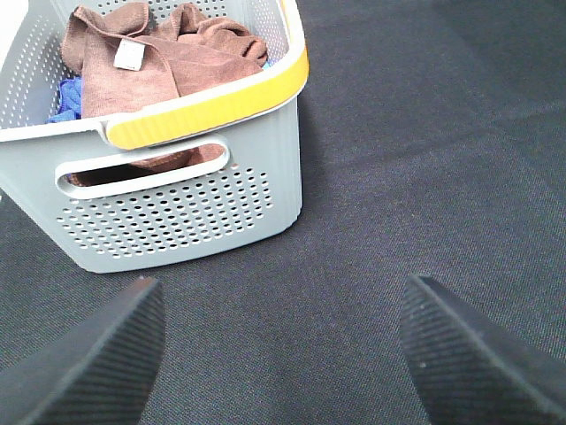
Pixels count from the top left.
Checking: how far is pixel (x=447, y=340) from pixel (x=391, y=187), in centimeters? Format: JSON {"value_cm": 37.6}
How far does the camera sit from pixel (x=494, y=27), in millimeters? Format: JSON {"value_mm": 625}
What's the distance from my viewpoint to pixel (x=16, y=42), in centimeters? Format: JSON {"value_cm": 43.3}
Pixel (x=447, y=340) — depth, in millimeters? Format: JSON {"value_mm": 94}
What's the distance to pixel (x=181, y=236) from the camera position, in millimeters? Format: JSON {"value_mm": 386}
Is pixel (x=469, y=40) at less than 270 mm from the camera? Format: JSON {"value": false}
